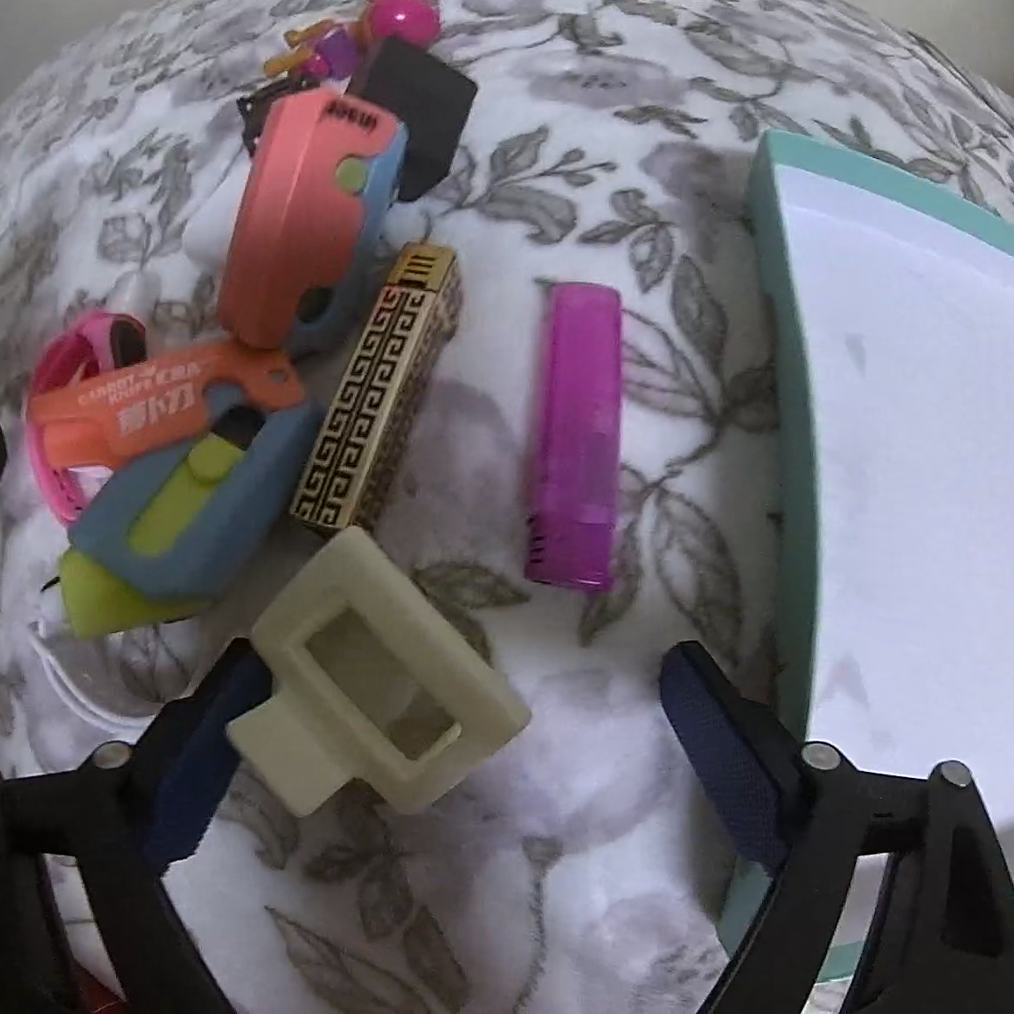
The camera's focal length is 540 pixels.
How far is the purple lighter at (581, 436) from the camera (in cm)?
13.0
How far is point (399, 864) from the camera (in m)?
0.108
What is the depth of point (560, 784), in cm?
11.1
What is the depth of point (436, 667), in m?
0.093
